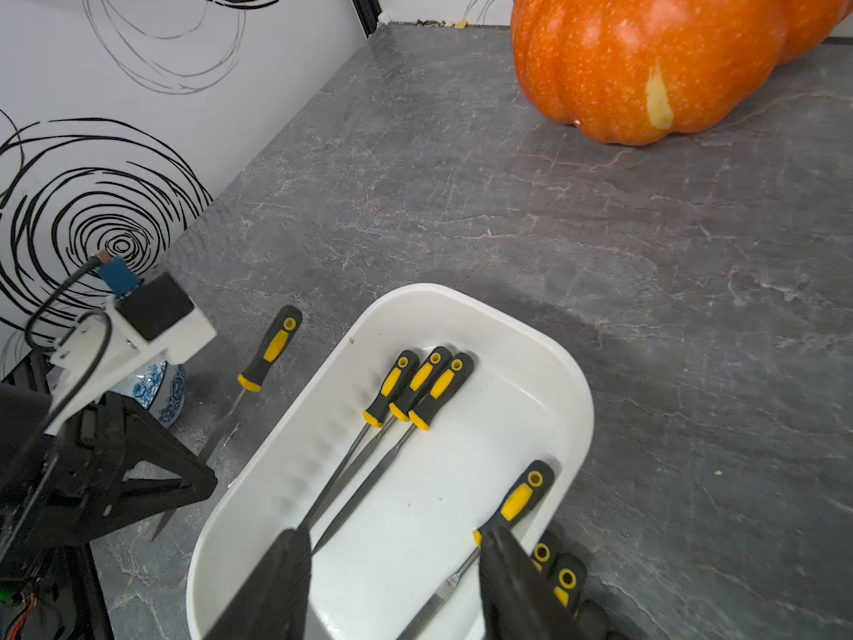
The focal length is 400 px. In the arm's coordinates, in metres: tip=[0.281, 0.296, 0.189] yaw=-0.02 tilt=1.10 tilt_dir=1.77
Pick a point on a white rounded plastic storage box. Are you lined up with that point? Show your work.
White rounded plastic storage box: at (517, 416)
Going straight down, the gripper lands at: (513, 584)
Error right in the image ≈ 0.018 m
Error up in the image ≈ 0.091 m
Image right, in the arm's axes = (cos(yaw), sin(yaw)) = (cos(-0.02), sin(-0.02)) = (1.000, -0.020)
Image up, in the arm's axes = (-sin(yaw), cos(yaw)) = (0.020, 1.000)
Move = error right × image right + error up × image up = 0.018 × (1.000, -0.020) + 0.091 × (0.020, 1.000) = (0.020, 0.091) m
Target = tip + move = (0.281, 0.296) + (0.020, 0.091) = (0.301, 0.387) m
Distance to move = √(0.020² + 0.091²) = 0.093 m
Lined up (within 0.02 m)? 0.093 ≥ 0.02, so no
